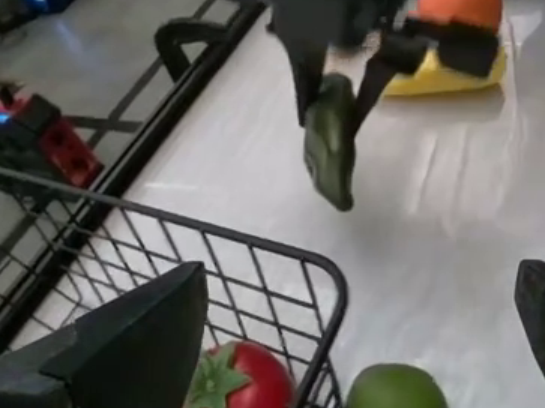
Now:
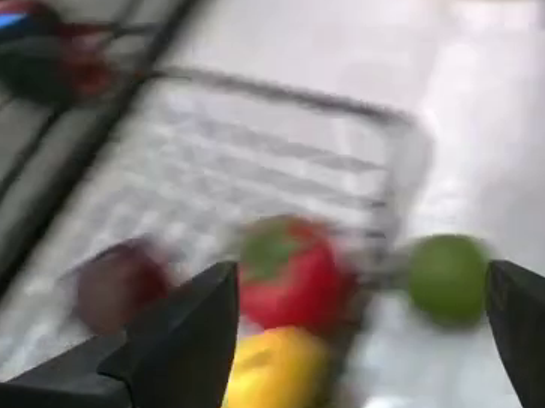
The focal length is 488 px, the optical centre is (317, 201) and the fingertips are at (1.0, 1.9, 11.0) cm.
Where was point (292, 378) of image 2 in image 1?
out of view
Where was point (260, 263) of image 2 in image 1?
[204, 397]
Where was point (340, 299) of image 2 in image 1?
out of view
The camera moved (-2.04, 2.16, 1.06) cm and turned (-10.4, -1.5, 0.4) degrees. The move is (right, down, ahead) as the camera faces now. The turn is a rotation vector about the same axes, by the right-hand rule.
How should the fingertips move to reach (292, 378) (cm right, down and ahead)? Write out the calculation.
In image 1: out of view, so can't triangulate
Depth by eye ≈ 20.8 cm
Right of the camera = (x − centre x) × depth / focal length = (292 − 317) × 20.8 / 488 = -1.1 cm
Down from the camera = (y − centre y) × depth / focal length = (378 − 201) × 20.8 / 488 = 7.5 cm
From the fingertips = (right, down, depth) − fingertips = (-1.1, 7.5, 20.8) − (1.0, 1.9, 11.0) = (-2.1, 5.6, 9.8) cm
Is that point where the fingertips would close? no
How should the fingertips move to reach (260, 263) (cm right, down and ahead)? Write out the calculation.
In image 1: (204, 397)
Lens distortion: small
Without the rotation = (204, 397) rotated by (10.4, 1.5, -0.4) degrees = (224, 300)
Shift in y = 300 − 263 = 37 px
Pixels from centre = 300 − 201 = 99 px
Depth = (focal length × move down − pixels from centre × move ahead) / shift = (488 × 2.16 − 99 × 1.06) / 37 = (1054.08 − 104.94) / 37 = 949.14 / 37 = 25.7 cm
Right of the camera = (x − centre x) × depth / focal length = (260 − 317) × 25.7 / 488 = -3.0 cm
Down from the camera = (y − centre y) × depth / focal length = (263 − 201) × 25.7 / 488 = 3.3 cm
From the fingertips = (right, down, depth) − fingertips = (-3.0, 3.3, 25.7) − (1.0, 1.9, 11.0) = (-4.0, 1.4, 14.7) cm
Is that point where the fingertips would close? no
